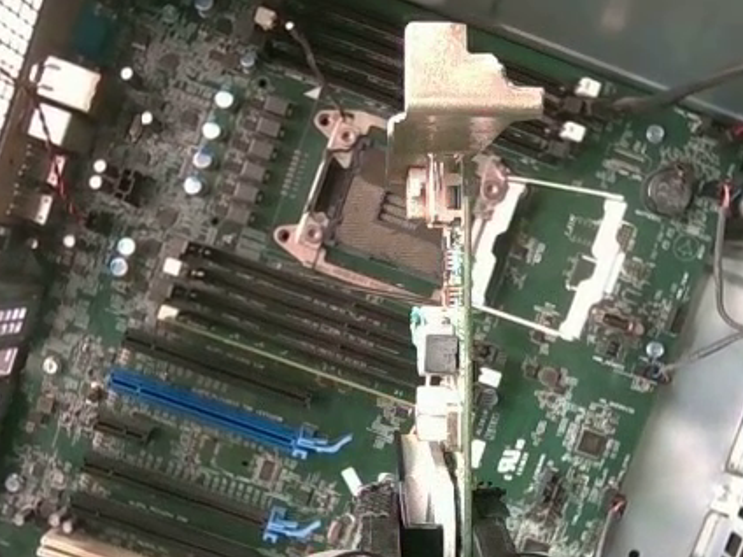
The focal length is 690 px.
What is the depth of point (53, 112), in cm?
28.7
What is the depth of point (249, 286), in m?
0.315
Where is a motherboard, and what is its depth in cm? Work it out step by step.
Position in the image: (237, 247)
Edges: (32, 229), (633, 449)
Size in pixels = √((633 − 32)² + (449 − 229)²) = 640 px
Physical size ≈ 29.5 cm
Distance from the camera = focal length × physical size ÷ size in pixels = 690 × 29.5 ÷ 640 = 31.8 cm
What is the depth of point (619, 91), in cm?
31.4
